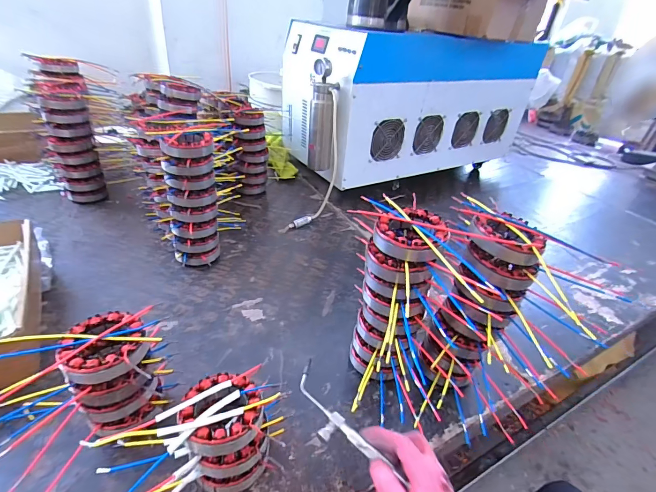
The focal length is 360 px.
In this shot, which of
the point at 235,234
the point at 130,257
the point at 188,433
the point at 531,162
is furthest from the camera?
the point at 531,162

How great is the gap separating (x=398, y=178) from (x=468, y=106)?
0.310 metres

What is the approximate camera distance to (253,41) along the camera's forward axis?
148.2 centimetres

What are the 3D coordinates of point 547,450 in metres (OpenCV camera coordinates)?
(0.625, 0.582, 1.030)

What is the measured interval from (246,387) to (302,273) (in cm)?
34.8

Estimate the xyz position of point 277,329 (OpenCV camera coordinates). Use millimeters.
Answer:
(-88, 144, 623)

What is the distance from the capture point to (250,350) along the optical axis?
1.903ft

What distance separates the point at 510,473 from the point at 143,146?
119.6 cm

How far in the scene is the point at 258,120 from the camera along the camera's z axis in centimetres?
91.9

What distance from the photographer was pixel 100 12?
5.628 feet

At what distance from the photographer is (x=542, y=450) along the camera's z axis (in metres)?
1.024

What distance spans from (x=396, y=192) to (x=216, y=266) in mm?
647

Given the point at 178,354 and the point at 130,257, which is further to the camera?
the point at 130,257

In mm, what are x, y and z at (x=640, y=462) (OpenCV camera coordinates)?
(905, 626, 1047)

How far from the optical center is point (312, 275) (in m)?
0.740

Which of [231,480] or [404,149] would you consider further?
[404,149]

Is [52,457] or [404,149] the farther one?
[404,149]

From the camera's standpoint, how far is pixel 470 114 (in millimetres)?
1126

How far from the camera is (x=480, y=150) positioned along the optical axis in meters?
1.261

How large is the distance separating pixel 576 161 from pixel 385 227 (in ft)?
5.282

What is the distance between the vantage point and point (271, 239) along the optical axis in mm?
846

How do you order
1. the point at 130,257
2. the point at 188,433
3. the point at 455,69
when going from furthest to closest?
the point at 455,69 > the point at 130,257 > the point at 188,433

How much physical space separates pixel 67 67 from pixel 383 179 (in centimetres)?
88.5
